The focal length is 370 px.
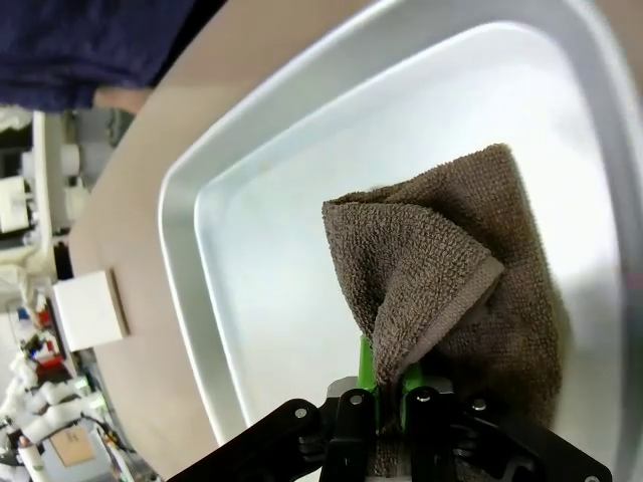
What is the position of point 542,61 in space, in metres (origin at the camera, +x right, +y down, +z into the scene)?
(0.078, -0.066, 0.097)

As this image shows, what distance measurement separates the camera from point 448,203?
0.122 m

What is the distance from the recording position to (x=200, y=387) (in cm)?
27.0

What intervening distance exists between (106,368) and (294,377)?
0.721 m

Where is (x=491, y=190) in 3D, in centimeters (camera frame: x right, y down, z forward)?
(5.9, -2.1, 11.4)

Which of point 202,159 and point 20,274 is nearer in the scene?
point 202,159

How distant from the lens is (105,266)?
1.728 feet

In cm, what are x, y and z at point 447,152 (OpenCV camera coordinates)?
(5.0, -3.8, 13.1)

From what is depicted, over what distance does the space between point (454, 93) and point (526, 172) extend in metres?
0.040

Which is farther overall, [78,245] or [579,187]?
[78,245]

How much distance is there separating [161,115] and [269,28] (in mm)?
161

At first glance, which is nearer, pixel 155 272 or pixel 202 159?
pixel 202 159

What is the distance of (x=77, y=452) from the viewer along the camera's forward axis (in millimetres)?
2275

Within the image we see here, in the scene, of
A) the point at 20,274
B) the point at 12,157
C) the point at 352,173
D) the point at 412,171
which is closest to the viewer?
the point at 412,171

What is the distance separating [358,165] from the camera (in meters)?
0.162

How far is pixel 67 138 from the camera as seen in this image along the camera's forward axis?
3585 mm

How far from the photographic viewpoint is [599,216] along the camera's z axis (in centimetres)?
9.5

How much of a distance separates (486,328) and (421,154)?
0.236 feet

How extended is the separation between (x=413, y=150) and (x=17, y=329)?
629.0 cm

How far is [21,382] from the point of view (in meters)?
1.656

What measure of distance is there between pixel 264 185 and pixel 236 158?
0.092ft

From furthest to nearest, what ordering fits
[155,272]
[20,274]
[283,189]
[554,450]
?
[20,274] → [155,272] → [283,189] → [554,450]

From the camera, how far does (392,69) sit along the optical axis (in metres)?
0.139
